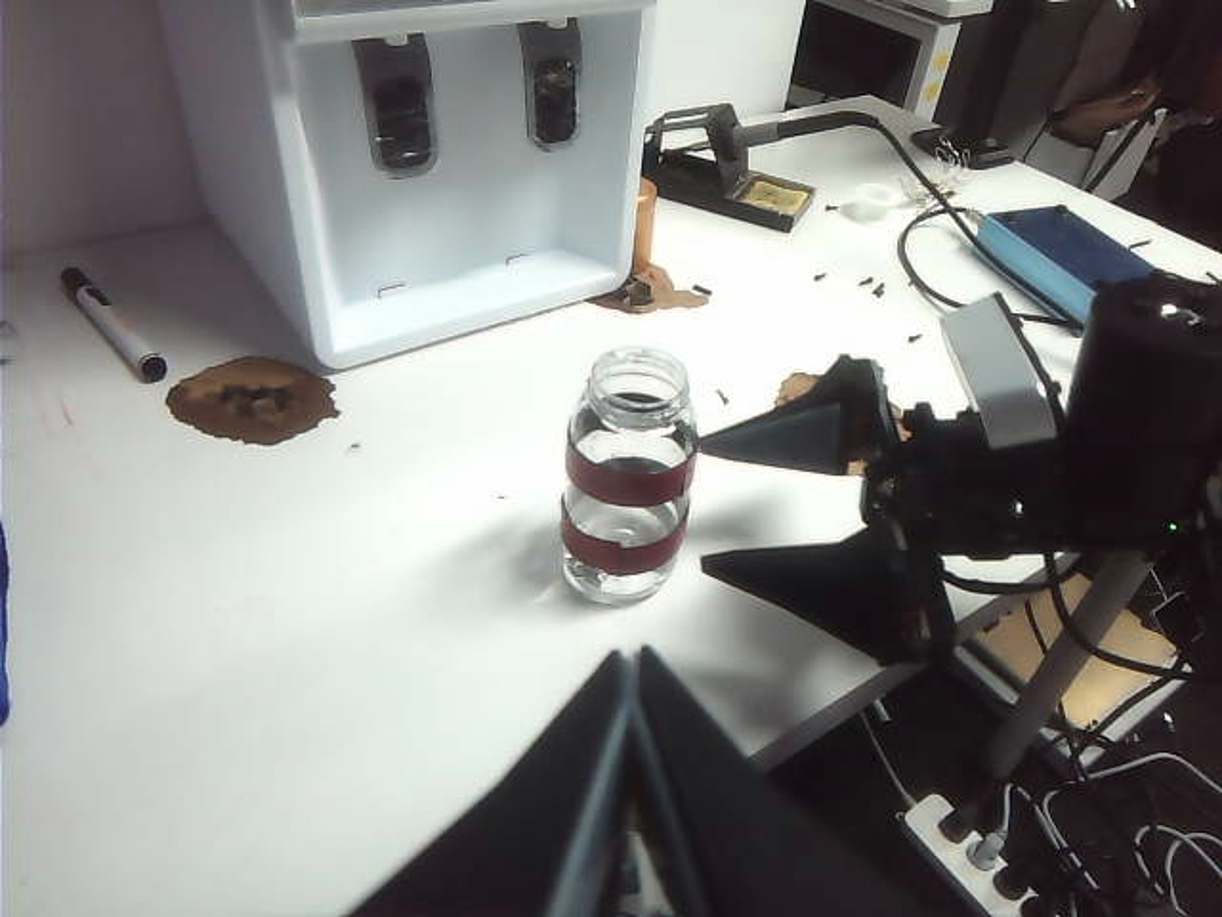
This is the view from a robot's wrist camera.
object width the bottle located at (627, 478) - 0.060 m.
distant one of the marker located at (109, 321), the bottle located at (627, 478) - The marker.
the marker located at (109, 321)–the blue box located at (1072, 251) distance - 0.748 m.
